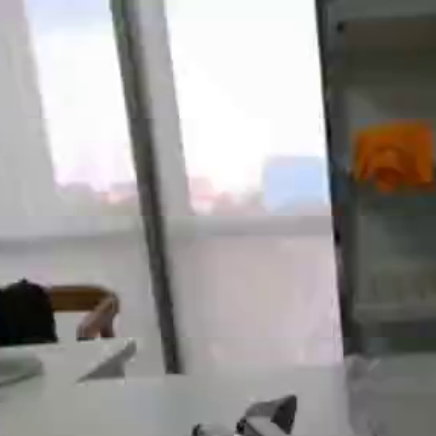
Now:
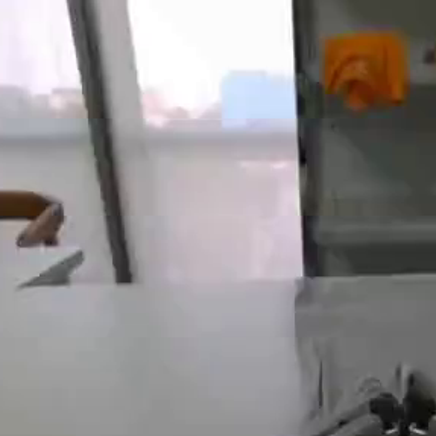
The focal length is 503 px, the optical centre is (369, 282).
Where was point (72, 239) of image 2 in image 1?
[126, 329]
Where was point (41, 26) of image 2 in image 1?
[104, 138]
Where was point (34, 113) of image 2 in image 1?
[95, 210]
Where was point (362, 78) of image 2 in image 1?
[391, 165]
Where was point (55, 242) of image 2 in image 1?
[111, 333]
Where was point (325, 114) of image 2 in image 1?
[358, 198]
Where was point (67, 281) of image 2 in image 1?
[122, 373]
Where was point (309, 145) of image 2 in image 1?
[343, 228]
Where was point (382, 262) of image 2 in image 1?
[421, 336]
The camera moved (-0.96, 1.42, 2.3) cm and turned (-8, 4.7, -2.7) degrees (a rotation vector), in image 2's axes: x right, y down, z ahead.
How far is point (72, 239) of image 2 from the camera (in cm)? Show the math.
Match in image 1: (126, 329)
Lens distortion: small
Without the rotation = (126, 329) rotated by (8, -4.7, 2.7) degrees = (73, 246)
Parallax in y = 246 - 239 = 7 px, too small to triangulate
Depth ≈ 178.3 cm
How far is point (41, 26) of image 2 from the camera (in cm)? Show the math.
Match in image 1: (104, 138)
Lens distortion: small
Without the rotation = (104, 138) rotated by (8, -4.7, 2.7) degrees = (42, 34)
Parallax in y = 34 - 26 = 8 px, too small to triangulate
Depth ≈ 156.4 cm
